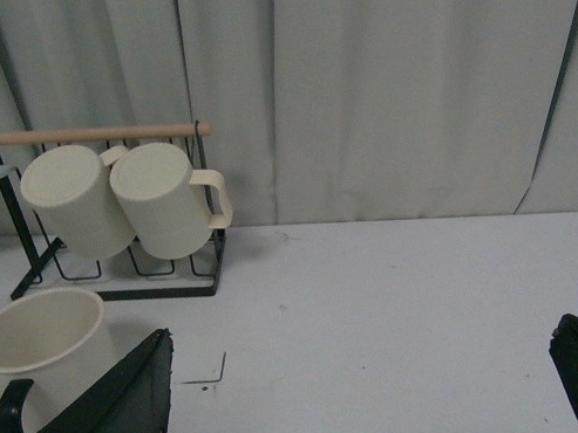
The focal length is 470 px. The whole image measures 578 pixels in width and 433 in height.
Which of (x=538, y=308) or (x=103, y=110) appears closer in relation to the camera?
(x=538, y=308)

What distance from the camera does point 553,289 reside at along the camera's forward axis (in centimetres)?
51.3

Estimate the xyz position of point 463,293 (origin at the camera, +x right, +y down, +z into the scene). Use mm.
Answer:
(196, 86, 514)

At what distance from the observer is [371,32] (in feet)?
1.662

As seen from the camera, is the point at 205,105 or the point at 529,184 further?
the point at 529,184

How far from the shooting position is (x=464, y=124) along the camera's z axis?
22.28 inches

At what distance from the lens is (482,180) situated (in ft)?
2.020

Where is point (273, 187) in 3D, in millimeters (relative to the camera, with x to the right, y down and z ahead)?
(-20, -38, 623)

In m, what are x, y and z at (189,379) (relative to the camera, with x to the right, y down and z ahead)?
(-0.091, 0.149, 0.424)

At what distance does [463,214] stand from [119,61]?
1.591 feet

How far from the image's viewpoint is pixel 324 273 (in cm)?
55.7

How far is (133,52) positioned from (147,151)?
127 mm

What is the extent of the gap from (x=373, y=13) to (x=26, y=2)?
0.359m

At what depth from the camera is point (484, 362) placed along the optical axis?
1.397ft

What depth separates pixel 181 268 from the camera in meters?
0.560

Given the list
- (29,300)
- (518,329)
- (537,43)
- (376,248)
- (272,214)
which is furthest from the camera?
(272,214)

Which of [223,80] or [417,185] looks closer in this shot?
[223,80]

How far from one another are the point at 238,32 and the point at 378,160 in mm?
230

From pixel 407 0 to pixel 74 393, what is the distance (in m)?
0.482

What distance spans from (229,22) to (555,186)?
47.1 centimetres

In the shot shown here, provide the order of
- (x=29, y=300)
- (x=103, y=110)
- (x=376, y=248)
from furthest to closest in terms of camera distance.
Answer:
(x=376, y=248), (x=103, y=110), (x=29, y=300)

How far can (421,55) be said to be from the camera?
52.0cm

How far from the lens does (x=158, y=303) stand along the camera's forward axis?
0.523 m
